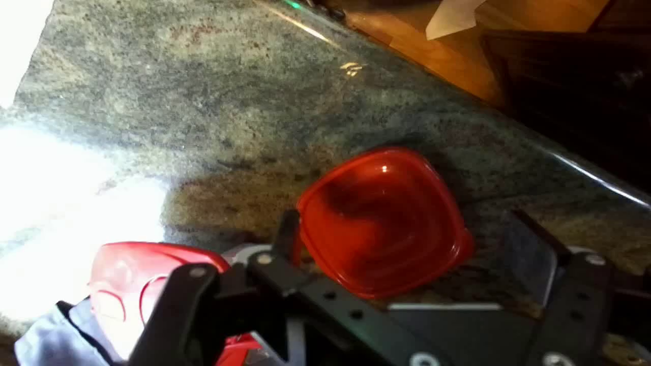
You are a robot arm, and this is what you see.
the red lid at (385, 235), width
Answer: My estimate is 157 mm.
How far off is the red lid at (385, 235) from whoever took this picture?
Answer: Estimated at 401 mm.
